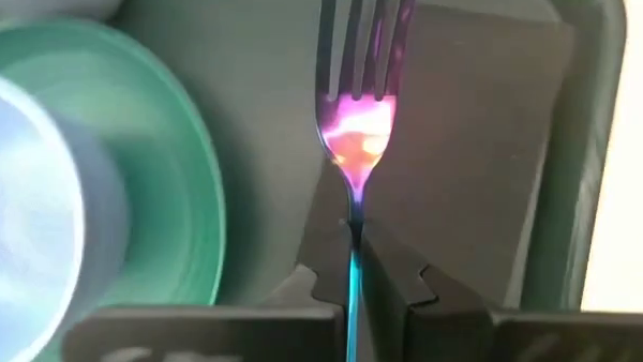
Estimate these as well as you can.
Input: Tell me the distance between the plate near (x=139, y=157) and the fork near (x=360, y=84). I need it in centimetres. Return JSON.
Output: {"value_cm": 18.6}
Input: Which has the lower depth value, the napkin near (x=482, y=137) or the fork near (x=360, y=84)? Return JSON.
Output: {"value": "fork"}
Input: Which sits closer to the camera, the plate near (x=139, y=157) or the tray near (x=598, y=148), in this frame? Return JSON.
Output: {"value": "tray"}
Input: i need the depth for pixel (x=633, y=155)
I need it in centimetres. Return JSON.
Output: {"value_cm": 19.1}
